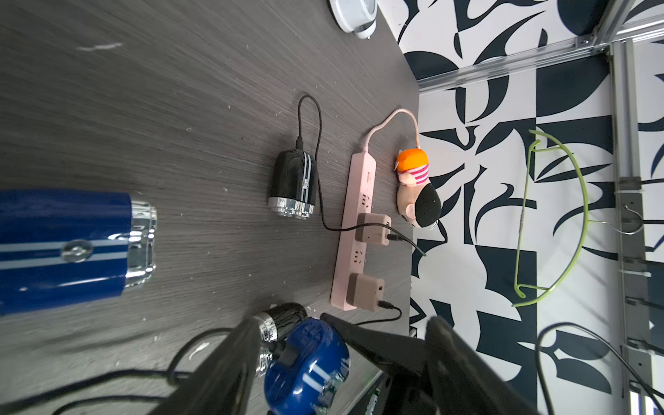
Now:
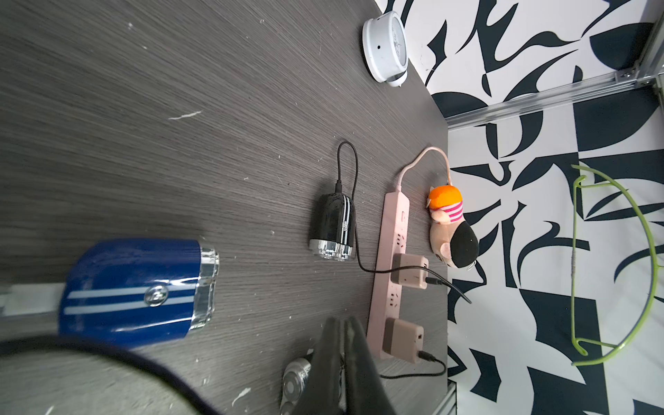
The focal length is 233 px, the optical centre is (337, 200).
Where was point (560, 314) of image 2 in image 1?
[507, 265]
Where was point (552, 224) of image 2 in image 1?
[507, 186]
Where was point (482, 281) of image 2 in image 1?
[444, 240]
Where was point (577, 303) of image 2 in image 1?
[521, 255]
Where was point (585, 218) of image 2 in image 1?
[536, 180]
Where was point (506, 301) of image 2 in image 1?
[463, 256]
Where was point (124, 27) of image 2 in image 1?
out of view
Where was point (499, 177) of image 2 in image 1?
[464, 142]
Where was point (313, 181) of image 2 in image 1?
[271, 137]
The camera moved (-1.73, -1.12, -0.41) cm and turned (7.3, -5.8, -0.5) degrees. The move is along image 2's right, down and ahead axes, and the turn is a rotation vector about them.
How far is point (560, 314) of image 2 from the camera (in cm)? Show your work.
Match in image 1: (507, 265)
Lens distortion: small
With the camera's turn undone = (507, 265) rotated by (-7.3, 5.8, 0.5) degrees = (555, 308)
Shift in y = 308 − 314 = -6 px, too small to triangulate
Depth ≈ 52.2 cm
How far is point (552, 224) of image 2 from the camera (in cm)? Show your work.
Match in image 1: (507, 186)
Lens distortion: small
With the camera's turn undone = (507, 186) rotated by (-7.3, 5.8, 0.5) degrees = (546, 218)
Shift in x = 546 − 552 = -6 px, too small to triangulate
Depth ≈ 56.5 cm
